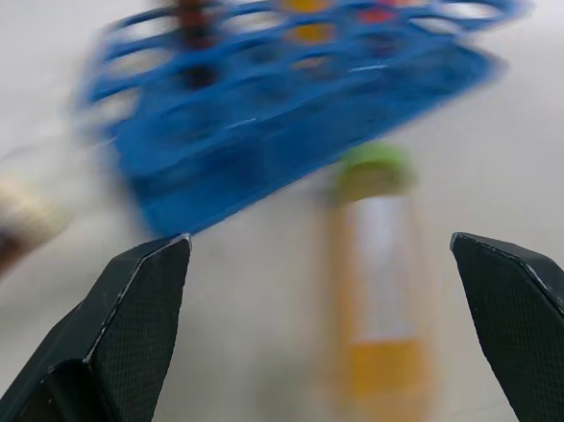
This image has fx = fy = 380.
The distance between the lens and point (268, 411) is 0.125 m.
The straight-line distance between the yellow tube at (380, 298) and point (377, 246) is 0.025 m.
From the viewpoint of this photo, point (377, 246) is 0.163 m away.
The distance from the camera to the yellow tube at (380, 298) is 0.148 m.
The camera is separated from point (33, 207) by 0.175 m.
Relative to the camera, point (382, 125) sits at a depth of 0.215 m.
The estimated depth of point (374, 106) from the camera is 0.221 m.
